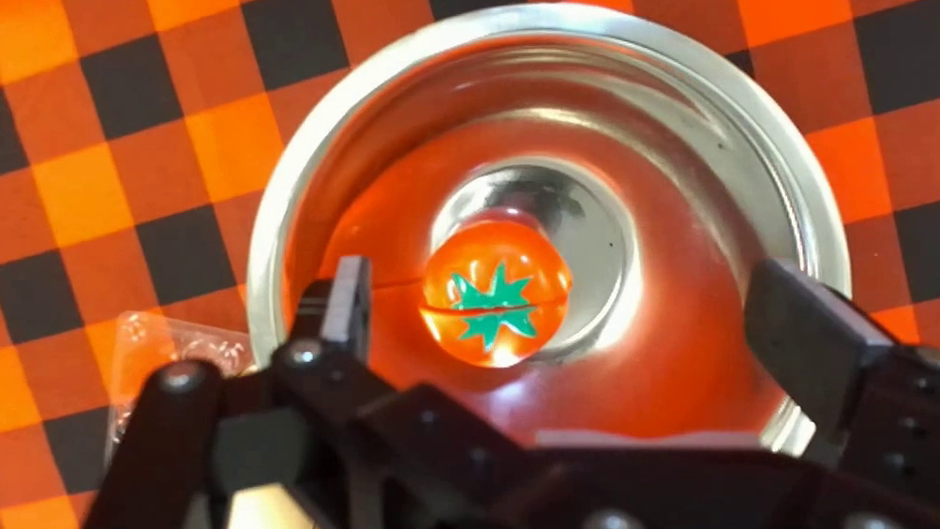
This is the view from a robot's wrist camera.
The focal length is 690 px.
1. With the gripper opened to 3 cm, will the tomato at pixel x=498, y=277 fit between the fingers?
No
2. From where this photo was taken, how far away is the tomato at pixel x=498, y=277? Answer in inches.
10.6 in
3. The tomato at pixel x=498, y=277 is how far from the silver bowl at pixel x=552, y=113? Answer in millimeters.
67 mm
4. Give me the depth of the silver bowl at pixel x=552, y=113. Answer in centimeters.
26.4 cm
